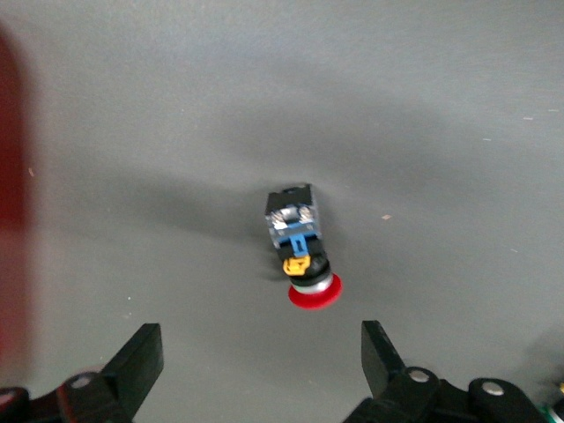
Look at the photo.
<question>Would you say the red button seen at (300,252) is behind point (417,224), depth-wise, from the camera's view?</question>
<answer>no</answer>
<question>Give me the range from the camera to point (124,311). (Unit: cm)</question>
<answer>27.8 centimeters</answer>
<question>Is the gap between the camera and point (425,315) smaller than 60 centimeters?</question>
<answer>yes</answer>
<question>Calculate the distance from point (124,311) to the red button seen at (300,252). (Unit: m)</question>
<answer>0.169 meters</answer>
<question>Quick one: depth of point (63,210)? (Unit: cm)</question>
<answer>23.8 centimeters</answer>
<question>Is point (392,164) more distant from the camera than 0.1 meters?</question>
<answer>yes</answer>
